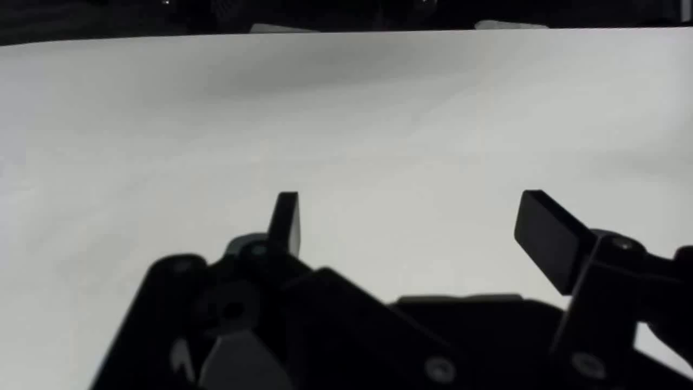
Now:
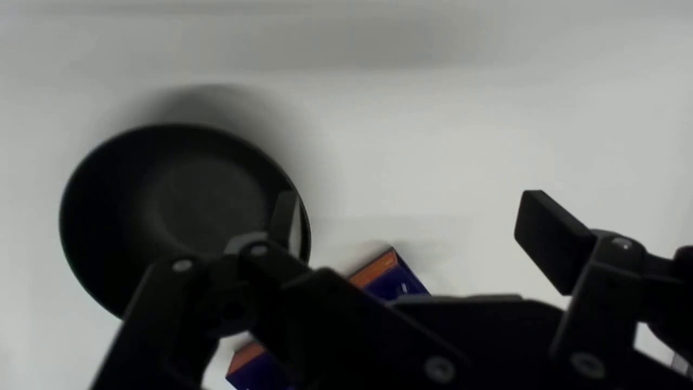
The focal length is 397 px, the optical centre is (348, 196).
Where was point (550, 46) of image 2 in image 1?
hidden
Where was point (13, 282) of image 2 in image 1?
out of view
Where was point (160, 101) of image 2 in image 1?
hidden
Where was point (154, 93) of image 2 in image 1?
hidden
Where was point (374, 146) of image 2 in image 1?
hidden
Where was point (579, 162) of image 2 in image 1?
hidden
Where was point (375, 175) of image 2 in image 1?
hidden
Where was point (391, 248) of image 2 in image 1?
out of view
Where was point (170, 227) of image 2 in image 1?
out of view
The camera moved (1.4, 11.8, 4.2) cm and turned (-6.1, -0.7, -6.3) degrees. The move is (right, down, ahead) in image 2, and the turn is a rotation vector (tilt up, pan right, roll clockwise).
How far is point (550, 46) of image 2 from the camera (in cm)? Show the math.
In image 1: hidden, so can't triangulate
Depth ≈ 30.1 cm
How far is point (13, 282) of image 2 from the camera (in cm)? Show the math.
In image 1: out of view, so can't triangulate
Depth ≈ 35.4 cm
